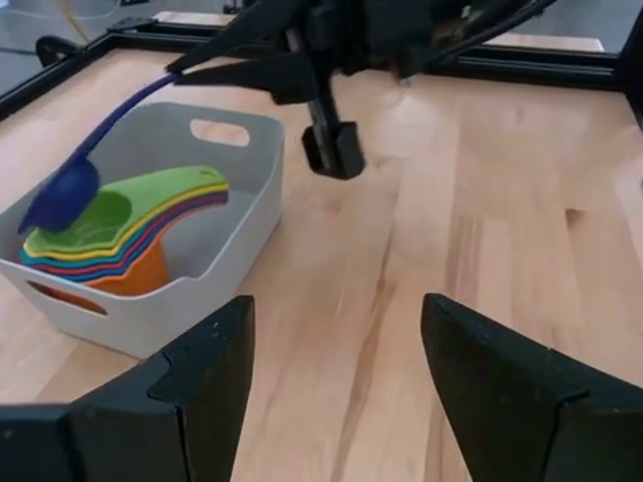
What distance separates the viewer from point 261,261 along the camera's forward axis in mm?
339

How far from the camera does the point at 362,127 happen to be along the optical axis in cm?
48.5

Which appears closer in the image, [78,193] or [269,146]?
[78,193]

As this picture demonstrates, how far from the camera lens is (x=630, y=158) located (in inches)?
17.22

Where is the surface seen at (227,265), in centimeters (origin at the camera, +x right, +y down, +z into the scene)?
(-6.2, 1.6, 28.1)

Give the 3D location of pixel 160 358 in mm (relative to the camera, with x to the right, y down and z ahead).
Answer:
(-27, 20, 71)

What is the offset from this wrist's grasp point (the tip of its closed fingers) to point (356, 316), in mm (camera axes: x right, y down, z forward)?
(20, 32, 191)

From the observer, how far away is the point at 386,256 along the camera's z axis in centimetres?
34.3

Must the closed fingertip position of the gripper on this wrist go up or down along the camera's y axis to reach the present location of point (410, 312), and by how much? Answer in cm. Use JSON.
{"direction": "down", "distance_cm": 2.9}

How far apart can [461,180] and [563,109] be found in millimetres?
200

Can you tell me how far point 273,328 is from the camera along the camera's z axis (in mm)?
293

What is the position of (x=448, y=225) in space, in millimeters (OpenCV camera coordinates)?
(105, -13, 367)

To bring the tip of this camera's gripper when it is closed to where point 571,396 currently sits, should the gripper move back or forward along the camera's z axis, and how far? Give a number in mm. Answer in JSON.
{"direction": "back", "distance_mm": 49}

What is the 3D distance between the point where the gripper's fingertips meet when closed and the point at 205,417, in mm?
49

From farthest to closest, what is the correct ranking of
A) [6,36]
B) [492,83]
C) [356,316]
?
1. [6,36]
2. [492,83]
3. [356,316]

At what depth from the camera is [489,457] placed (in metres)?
0.078

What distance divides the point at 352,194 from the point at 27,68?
3.371 m

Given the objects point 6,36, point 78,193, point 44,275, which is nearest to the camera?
point 44,275

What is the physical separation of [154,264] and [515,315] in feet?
0.809

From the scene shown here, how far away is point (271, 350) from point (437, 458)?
0.116 m

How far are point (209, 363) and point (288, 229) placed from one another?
298 mm

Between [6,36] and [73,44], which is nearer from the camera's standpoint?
[73,44]

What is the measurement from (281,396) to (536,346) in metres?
0.204

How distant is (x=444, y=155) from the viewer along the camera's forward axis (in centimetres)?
44.3

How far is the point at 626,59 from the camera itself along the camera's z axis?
0.518 meters

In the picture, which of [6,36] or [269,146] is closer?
[269,146]

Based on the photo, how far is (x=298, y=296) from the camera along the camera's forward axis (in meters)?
0.314
